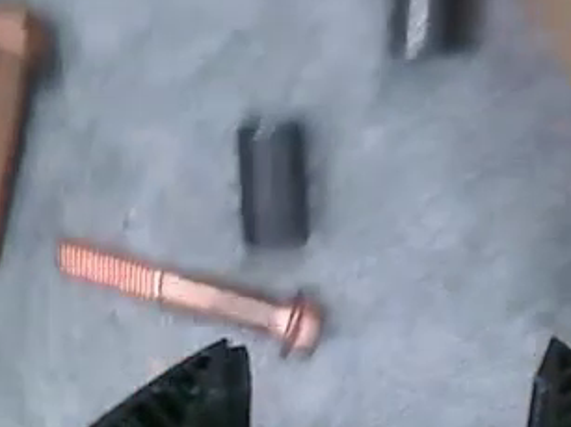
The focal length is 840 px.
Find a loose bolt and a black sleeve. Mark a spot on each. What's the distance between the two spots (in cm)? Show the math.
Loose bolt: at (188, 296), depth ≈ 23.4 cm
Black sleeve: at (274, 181), depth ≈ 22.3 cm
Gap across the image ≈ 3.9 cm
Depth gap = 23.4 - 22.3 = 1.1 cm
Distance = √(gap across the image² + depth gap²) = √(3.9² + 1.1²) = 4.1 cm
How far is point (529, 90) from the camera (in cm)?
22.4
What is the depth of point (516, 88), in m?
0.224
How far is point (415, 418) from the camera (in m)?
0.256
